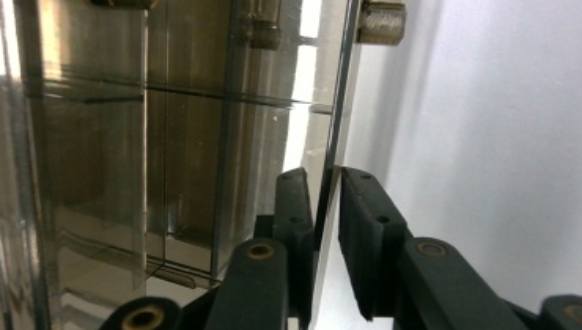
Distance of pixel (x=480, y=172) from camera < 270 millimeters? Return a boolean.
True

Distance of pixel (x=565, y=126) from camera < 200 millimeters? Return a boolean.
True

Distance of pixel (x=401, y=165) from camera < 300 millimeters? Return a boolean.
True

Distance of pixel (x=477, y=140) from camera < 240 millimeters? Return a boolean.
True

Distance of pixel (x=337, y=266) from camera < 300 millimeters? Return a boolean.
True

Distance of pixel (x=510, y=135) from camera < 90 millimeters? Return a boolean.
False

